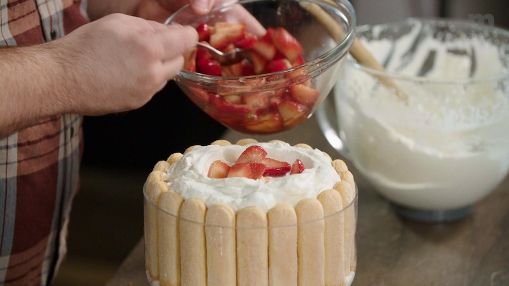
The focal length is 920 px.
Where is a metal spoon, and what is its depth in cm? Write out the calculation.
Location: (224, 56)
Edges: (198, 48), (244, 58)
Size in pixels = √((244 - 198)² + (58 - 48)²) = 47 px
Real size ≈ 5.1 cm
Depth = focal length · real size / size in pixels = 920 · 5.1 / 47 = 99.8 cm
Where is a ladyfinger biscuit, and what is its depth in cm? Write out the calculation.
Location: (152, 222)
Edges: (151, 278), (153, 172)
Size in pixels = √((153 - 151)² + (278 - 172)²) = 106 px
Real size ≈ 9.4 cm
Depth = focal length · real size / size in pixels = 920 · 9.4 / 106 = 81.6 cm
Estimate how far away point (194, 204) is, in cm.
76.8
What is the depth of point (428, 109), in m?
1.070
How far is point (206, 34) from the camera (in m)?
0.992
